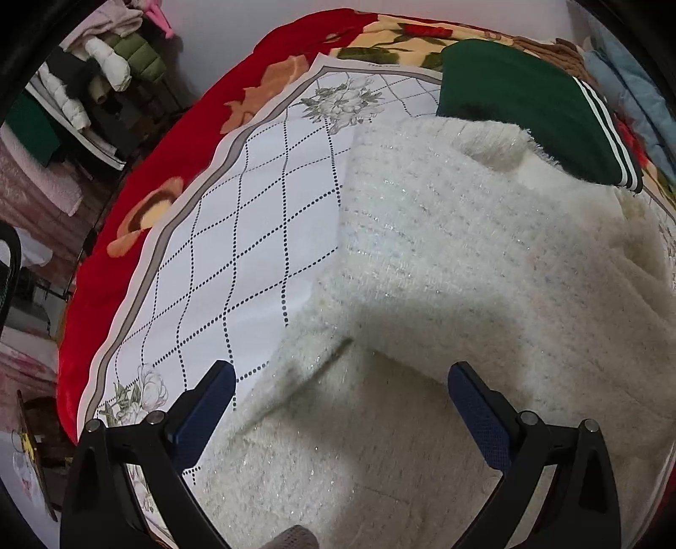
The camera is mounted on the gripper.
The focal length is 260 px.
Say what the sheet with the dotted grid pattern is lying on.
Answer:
The sheet with the dotted grid pattern is lying on a red floral blanket.
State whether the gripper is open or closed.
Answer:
It is open.
Distance, the red blanket at (139, 178) to the dark green garment at (520, 110), in centimeters? Roughly is fine.
Answer:
Measured point to point, the red blanket at (139, 178) and the dark green garment at (520, 110) are 57 centimeters apart.
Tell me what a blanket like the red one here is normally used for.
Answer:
Keeping warm in bed
Would you say point (178, 216) or point (480, 243) is farther from the camera?
Answer:
When point (178, 216) and point (480, 243) are compared by camera distance, the farther is point (178, 216).
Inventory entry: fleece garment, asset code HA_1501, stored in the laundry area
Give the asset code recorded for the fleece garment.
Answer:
HA_1501
Of point (435, 373) and point (303, 288), which has the smaller depth?
Answer:
In this photo, of point (435, 373) and point (303, 288), the one closer to the camera is point (435, 373).
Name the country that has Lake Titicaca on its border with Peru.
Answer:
Bolivia shares Lake Titicaca with Peru.
Does the dark green garment at (520, 110) lie farther from the camera than the red blanket at (139, 178)?
Answer:
Nope
